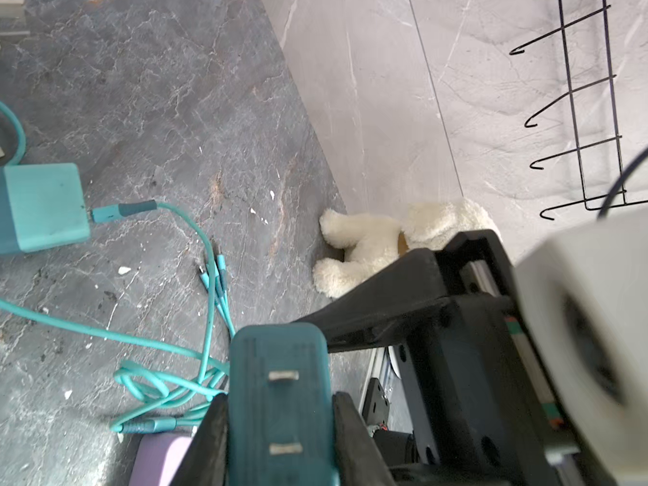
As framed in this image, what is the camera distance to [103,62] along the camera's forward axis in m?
0.225

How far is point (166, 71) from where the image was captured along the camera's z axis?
279 mm

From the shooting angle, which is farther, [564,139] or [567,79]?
[564,139]

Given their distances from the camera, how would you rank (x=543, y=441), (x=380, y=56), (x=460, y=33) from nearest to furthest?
1. (x=543, y=441)
2. (x=460, y=33)
3. (x=380, y=56)

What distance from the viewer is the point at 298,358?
0.281ft

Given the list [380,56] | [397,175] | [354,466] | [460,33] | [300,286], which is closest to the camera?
[354,466]

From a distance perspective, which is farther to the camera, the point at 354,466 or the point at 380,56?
the point at 380,56

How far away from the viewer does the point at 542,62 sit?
46.6 cm

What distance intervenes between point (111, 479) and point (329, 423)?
0.657 ft

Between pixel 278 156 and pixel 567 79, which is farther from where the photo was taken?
pixel 567 79

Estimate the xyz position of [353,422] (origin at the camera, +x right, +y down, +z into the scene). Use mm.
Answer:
(7, 42, 85)

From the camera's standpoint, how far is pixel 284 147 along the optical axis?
0.439m

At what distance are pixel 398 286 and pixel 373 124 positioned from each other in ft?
1.604

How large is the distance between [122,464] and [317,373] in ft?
0.659

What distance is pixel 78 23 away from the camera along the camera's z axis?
0.696 feet

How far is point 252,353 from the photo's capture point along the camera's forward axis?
0.275ft

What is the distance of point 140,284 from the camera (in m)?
0.228

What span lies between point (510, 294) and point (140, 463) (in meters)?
0.234

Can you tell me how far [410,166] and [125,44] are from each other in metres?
0.465

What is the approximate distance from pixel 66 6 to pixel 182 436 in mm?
297

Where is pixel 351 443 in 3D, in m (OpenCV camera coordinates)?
(0.006, 0.044, 0.079)

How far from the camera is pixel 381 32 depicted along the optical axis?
0.489 m

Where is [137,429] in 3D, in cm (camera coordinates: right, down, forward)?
(-12.6, 11.8, 20.8)
